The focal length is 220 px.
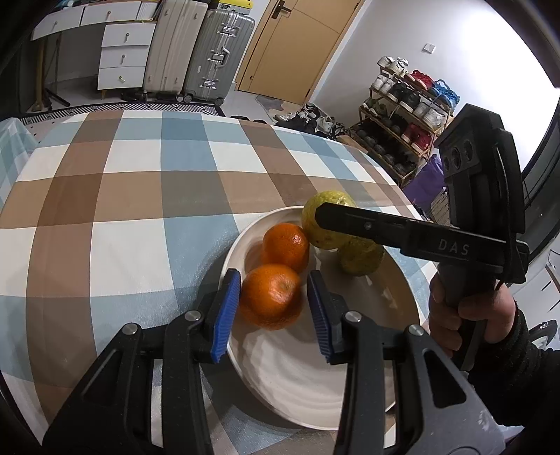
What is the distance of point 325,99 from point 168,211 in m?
3.025

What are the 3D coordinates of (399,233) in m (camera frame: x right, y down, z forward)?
(0.088, 0.009, 0.134)

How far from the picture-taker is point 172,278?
0.516 ft

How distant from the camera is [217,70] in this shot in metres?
1.371

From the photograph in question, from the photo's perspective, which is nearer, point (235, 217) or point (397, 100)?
point (235, 217)

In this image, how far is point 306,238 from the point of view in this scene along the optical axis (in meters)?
0.183

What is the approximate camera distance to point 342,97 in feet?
7.639

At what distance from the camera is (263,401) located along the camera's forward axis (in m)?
0.099

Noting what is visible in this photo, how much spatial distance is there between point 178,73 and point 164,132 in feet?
4.867

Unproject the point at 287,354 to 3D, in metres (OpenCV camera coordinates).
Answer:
(0.010, 0.108, 0.150)

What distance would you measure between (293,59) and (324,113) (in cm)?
84.9

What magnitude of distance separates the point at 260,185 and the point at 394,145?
6.247 ft

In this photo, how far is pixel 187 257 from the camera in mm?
176

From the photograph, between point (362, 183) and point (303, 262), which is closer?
point (303, 262)

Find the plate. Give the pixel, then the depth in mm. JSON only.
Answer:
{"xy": [242, 241], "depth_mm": 174}

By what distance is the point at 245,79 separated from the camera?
2.245 metres

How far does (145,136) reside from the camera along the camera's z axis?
0.834ft

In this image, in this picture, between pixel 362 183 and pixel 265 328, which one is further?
pixel 362 183
